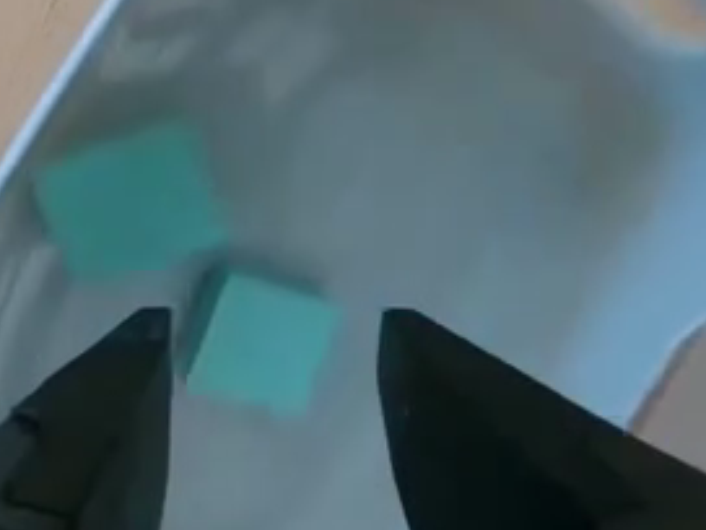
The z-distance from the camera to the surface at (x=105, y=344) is 9.1 centimetres.
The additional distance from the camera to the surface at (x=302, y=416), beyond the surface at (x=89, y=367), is 13.6 centimetres.
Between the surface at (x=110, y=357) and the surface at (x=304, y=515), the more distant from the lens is the surface at (x=304, y=515).
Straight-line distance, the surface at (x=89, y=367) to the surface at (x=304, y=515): 15.4 centimetres.
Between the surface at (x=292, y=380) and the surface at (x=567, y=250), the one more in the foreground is the surface at (x=292, y=380).
